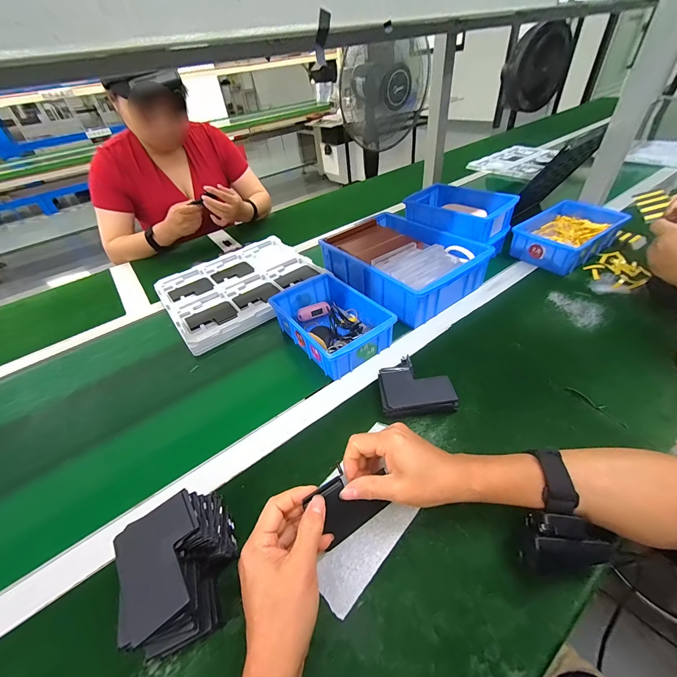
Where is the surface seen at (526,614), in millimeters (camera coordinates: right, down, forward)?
(160, 234, 260)

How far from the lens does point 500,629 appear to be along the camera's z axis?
25.5cm

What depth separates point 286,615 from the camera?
0.22 m

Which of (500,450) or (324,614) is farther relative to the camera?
(500,450)

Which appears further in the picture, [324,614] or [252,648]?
[324,614]

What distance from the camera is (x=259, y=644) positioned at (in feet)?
0.71

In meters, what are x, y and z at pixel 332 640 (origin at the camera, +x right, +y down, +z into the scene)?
(-0.005, 0.257, 0.260)

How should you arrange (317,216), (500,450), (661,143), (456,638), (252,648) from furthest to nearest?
(661,143) → (317,216) → (500,450) → (456,638) → (252,648)

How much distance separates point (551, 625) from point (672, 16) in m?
0.83

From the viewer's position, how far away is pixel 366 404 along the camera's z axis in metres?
0.42

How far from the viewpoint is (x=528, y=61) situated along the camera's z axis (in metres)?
1.43

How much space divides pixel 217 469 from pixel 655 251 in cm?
72.0

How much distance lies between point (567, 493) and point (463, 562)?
11.4 centimetres

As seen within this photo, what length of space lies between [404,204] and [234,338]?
0.47m

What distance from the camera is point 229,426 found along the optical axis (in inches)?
23.35

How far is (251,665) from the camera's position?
21.1 centimetres

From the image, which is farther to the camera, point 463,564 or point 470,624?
point 463,564

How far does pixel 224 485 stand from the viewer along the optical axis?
0.37 meters

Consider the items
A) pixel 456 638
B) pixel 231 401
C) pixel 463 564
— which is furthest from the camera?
pixel 231 401

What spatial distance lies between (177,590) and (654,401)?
22.32 inches

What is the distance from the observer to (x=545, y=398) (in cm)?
41.4

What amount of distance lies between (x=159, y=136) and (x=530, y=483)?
101.1 centimetres

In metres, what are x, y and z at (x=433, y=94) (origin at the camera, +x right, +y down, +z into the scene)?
(0.261, -0.666, 0.837)
